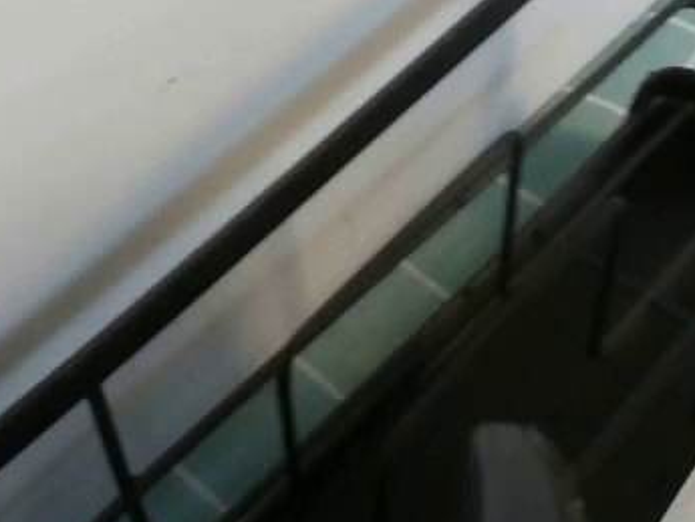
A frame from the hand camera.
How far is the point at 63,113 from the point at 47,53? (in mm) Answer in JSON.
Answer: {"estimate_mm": 15}
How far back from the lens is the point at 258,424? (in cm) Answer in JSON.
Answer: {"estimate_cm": 34.6}
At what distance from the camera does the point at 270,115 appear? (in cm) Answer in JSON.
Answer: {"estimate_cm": 26.2}
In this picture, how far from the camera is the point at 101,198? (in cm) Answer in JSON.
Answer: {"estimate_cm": 23.3}
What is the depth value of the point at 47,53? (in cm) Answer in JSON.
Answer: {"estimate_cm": 19.8}
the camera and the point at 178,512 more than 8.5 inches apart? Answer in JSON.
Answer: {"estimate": true}
